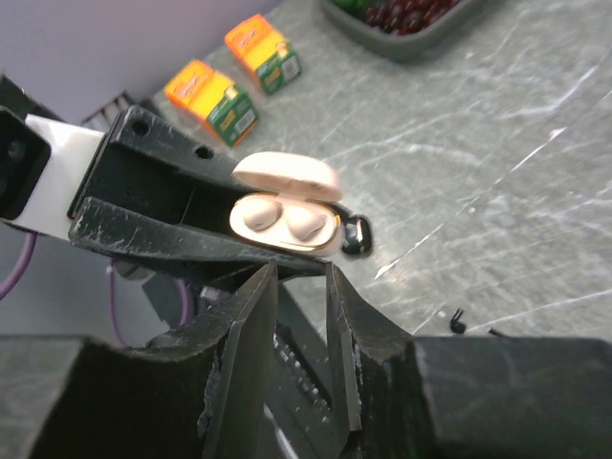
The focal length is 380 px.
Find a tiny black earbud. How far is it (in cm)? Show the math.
Location: (358, 229)
Endpoints: (357, 215), (357, 254)
Size in the image = 254 − 215 = 39 px
Actual size ≈ 5.1 cm
Distance = focal length × actual size / size in the image = 380 × 5.1 / 39 = 49.7 cm
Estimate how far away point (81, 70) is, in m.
0.612
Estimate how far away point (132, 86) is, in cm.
68.4
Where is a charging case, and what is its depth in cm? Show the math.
Location: (292, 181)
Endpoints: (285, 248), (291, 154)
Size in the image = √((291 − 285)² + (248 − 154)²) = 94 px
Actual size ≈ 4.4 cm
Distance = focal length × actual size / size in the image = 380 × 4.4 / 94 = 17.8 cm
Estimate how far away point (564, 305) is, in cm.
43.0
